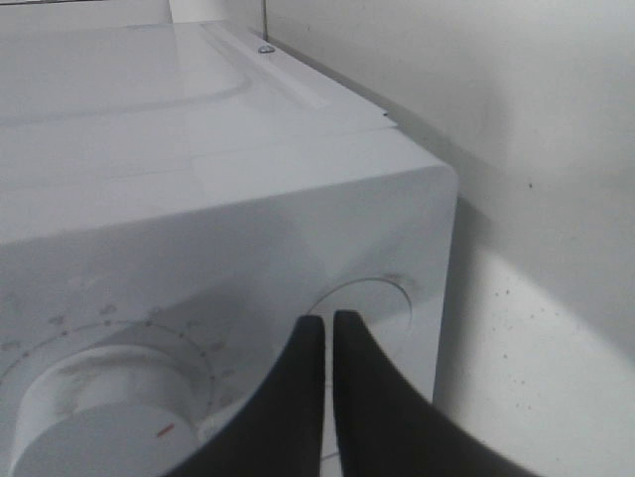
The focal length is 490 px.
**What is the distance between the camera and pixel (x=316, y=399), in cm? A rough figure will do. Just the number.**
8

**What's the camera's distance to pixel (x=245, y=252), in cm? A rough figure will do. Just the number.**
11

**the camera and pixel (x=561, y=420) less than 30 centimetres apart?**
Yes.

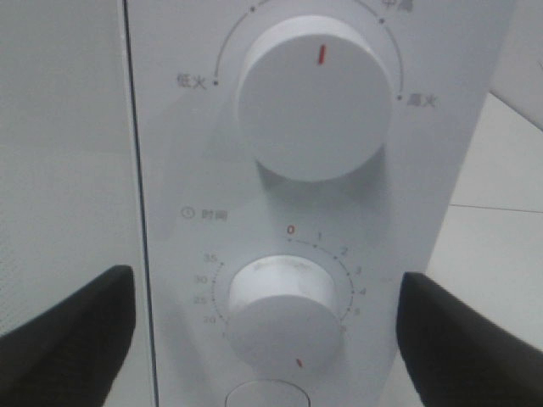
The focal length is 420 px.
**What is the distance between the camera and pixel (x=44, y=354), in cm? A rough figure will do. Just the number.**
7

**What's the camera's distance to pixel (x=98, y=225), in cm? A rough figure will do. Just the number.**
13

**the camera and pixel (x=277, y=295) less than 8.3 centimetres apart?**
No.

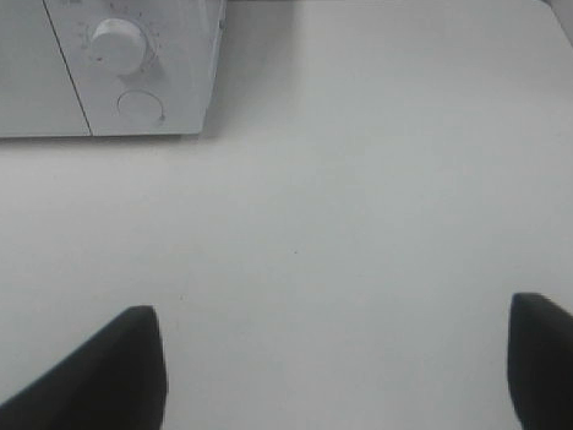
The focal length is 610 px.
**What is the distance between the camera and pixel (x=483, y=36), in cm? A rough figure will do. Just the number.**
64

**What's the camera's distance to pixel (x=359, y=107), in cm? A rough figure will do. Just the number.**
56

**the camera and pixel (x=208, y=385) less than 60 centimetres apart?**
Yes.

